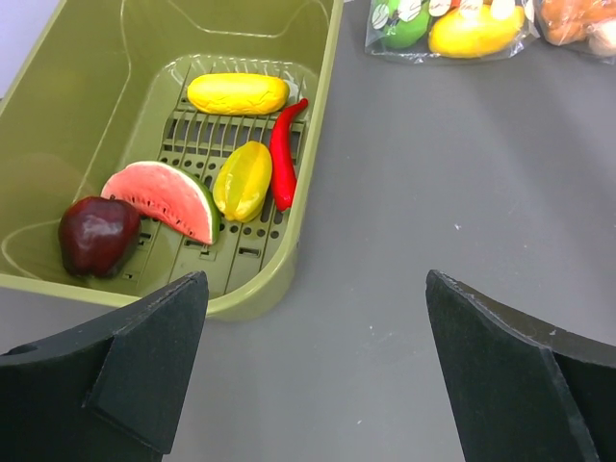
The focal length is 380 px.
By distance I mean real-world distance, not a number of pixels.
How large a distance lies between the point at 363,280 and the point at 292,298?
0.269ft

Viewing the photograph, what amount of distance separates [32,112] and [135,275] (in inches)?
7.28

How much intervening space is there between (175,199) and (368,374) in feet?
0.903

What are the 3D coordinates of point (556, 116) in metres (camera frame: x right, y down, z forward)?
(0.319, -0.150, 0.487)

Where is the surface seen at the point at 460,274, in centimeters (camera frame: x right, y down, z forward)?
(16.5, 4.8, 41.8)

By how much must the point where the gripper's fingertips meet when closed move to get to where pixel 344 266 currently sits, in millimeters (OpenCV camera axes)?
(34, 20, 279)

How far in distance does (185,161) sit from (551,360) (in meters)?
0.460

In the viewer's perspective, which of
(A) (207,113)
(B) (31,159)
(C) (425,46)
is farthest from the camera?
(C) (425,46)

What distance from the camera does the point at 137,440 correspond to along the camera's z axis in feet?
0.303

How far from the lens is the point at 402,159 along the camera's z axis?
1.559 feet

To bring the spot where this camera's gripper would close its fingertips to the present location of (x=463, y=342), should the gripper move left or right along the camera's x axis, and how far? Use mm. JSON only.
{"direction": "right", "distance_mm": 43}

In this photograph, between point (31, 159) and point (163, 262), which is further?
point (163, 262)

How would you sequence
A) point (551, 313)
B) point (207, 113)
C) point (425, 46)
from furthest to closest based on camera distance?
point (425, 46) > point (207, 113) > point (551, 313)

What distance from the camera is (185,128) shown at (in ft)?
1.583

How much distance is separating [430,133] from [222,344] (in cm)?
36.2

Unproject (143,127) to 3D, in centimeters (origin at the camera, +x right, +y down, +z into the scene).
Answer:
(-21.9, -13.5, 48.4)

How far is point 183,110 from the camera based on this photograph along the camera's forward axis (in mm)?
492

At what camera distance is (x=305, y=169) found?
0.932 ft

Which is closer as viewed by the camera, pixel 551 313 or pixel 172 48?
pixel 551 313

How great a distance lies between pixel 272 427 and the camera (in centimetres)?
37.1

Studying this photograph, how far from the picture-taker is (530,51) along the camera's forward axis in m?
0.529

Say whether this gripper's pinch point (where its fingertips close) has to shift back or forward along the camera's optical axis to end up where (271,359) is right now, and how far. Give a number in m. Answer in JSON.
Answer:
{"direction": "forward", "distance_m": 0.246}

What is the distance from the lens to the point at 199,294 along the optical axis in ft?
0.457

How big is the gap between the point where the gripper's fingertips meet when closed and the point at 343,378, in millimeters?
272

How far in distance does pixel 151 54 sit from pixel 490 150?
0.454 meters

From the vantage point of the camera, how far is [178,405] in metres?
0.120

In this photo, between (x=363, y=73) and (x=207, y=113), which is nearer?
(x=207, y=113)
